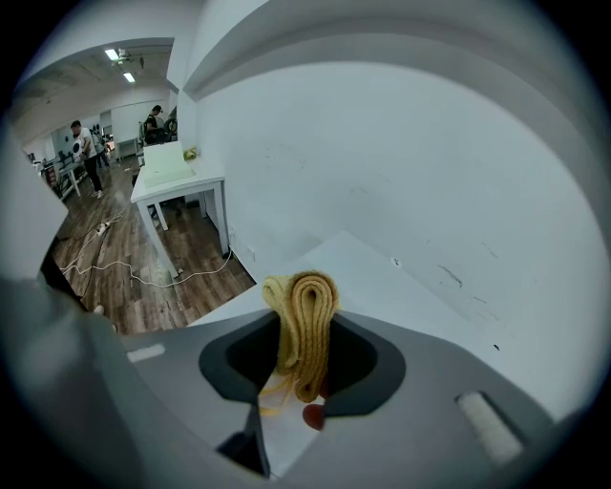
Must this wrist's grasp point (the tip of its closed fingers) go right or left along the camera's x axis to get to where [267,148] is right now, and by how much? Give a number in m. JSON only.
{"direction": "left", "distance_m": 0.135}

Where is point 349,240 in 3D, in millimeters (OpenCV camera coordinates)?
(76, 1, 235)

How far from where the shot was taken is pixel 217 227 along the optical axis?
148.4cm

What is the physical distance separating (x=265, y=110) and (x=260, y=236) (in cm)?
59.8

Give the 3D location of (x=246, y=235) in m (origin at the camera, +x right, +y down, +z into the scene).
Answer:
(-0.378, -0.029, 0.906)

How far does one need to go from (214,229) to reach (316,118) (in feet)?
5.449

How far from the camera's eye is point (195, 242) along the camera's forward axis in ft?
4.455

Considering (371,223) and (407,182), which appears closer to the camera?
(407,182)

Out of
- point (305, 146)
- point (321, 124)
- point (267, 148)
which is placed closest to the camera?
point (321, 124)

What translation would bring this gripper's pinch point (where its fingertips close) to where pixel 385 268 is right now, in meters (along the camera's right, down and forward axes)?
(0.132, -0.008, 0.096)

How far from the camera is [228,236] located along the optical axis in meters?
1.214

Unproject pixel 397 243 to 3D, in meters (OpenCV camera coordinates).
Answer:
(0.222, 0.008, 0.308)

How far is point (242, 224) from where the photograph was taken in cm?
91.3

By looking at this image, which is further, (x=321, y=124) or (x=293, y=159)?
(x=293, y=159)

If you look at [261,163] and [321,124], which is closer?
[321,124]

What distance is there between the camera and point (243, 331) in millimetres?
62

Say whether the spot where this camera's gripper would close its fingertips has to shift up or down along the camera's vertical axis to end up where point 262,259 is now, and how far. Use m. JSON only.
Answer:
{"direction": "down", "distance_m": 0.068}

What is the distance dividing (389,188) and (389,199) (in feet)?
0.077

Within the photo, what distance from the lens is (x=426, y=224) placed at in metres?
0.251

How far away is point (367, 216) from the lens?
1.119 feet

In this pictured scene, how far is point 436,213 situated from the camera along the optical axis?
0.228 meters

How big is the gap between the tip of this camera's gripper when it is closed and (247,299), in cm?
5.7

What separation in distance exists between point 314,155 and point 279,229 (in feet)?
1.135

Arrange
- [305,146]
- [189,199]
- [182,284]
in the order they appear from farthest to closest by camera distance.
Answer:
[189,199] → [182,284] → [305,146]

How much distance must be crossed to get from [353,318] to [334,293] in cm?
1.9

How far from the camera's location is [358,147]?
11.48 inches

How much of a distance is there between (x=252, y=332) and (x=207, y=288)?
131.5 cm
